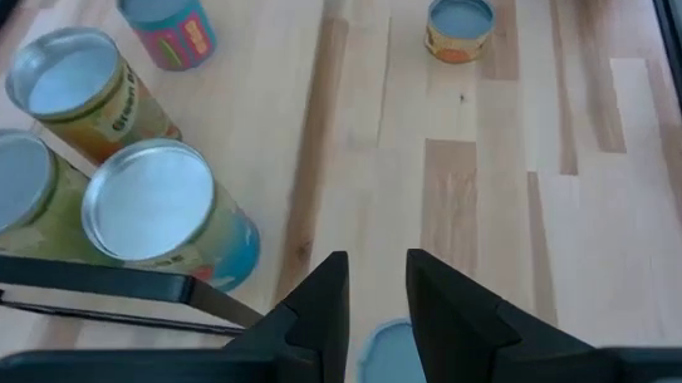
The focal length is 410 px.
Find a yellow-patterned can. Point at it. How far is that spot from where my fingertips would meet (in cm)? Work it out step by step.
Where the fingertips would meet: at (377, 268), depth ≈ 11.0 cm
Yellow-patterned can: at (462, 11), depth ≈ 40.2 cm
Ahead = object depth − fingertip depth = 40.2 − 11.0 = 29.2 cm
Right of the fingertips ≈ 11.3 cm
Down from the fingertips ≈ -20.4 cm
Total distance = √(ahead² + right² + down²) = √(29.2² + 11.3² + (-20.4)²) = 37.4 cm
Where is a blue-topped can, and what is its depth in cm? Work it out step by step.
Pixel: (161, 9)
Edges: (137, 34), (200, 3)
Apparent size = √((200 − 137)² + (34 − 3)²) = 70 px
Real size ≈ 5.8 cm
Distance = focal length × real size ÷ apparent size = 410 × 5.8 ÷ 70 = 34.0 cm
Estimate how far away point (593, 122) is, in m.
0.38
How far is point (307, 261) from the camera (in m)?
0.34
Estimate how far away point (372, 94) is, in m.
0.40
